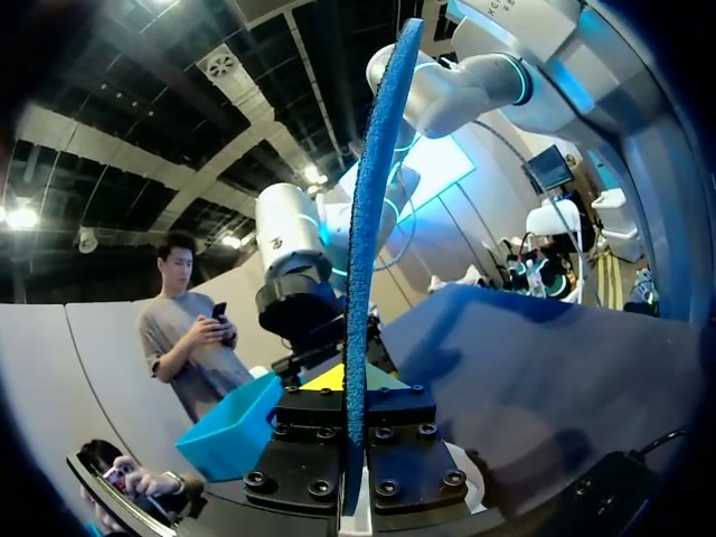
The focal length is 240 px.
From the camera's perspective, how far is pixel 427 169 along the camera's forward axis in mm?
1645

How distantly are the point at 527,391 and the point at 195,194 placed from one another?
5.507m

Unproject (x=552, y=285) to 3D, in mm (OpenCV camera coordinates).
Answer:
(906, 55, 819)

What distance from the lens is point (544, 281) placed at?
2.774 feet

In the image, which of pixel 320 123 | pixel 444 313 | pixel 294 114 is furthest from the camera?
pixel 320 123

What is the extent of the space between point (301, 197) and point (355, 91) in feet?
17.164

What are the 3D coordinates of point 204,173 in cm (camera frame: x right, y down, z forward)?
(-299.1, -196.5, 365.6)

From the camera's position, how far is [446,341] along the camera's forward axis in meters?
0.527

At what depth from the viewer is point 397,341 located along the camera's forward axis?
28.97 inches

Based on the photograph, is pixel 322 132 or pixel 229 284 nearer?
pixel 229 284

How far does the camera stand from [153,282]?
371.2 centimetres

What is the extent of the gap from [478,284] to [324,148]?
5.267 m

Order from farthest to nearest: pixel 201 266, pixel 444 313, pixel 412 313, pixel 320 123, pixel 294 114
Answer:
pixel 201 266, pixel 320 123, pixel 294 114, pixel 412 313, pixel 444 313

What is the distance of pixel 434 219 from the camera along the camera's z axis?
205.2cm

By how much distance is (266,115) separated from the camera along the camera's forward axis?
342.3 centimetres

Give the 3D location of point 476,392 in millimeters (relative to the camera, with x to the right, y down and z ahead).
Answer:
(187, 185, 303)

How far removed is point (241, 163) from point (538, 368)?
17.708ft

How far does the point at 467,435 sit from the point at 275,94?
4724 mm

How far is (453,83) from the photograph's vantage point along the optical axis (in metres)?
0.245

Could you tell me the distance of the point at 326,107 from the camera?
4.073 meters

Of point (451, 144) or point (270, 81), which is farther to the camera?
point (270, 81)

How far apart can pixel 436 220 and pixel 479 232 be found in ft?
1.370

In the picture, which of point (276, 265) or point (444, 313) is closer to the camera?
point (276, 265)
